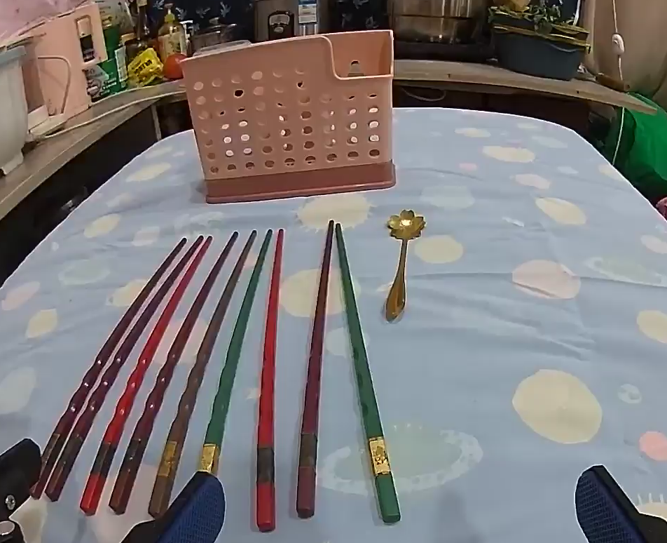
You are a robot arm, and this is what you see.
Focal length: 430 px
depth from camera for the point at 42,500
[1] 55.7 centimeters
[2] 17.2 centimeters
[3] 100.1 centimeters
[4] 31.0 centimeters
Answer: 2
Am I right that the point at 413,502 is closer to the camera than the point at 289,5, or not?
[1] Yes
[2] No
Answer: 1
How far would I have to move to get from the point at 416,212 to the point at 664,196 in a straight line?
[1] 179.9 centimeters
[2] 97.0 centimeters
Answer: 2
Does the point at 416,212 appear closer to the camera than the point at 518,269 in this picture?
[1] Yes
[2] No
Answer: 2
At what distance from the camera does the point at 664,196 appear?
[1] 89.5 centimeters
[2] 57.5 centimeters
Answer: 1
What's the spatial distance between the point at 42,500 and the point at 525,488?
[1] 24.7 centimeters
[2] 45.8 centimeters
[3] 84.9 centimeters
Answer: 1
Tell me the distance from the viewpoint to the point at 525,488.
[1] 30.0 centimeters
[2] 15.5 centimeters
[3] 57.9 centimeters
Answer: 2
